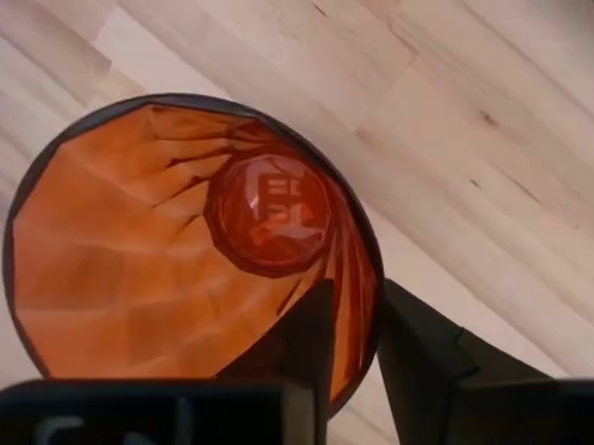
Prompt: how far apart point 390,207 and point 551,347
A. 11.6 centimeters
B. 5.9 centimeters
C. 3.0 centimeters
Response: A.

Prompt: how far apart point 350,78 and point 551,110
A. 18.4 centimeters
B. 9.6 centimeters
C. 35.2 centimeters
Response: B.

Prompt: how far apart point 142,273 and point 152,47
A. 28.6 centimeters
B. 13.6 centimeters
Response: B.

Prompt: Is distance camera to point 142,273 smaller than 30 centimeters?
A. Yes
B. No
Response: A.

Prompt: 40 centimeters: is point 551,110 farther than that from the camera?
A. No
B. Yes
Response: A.

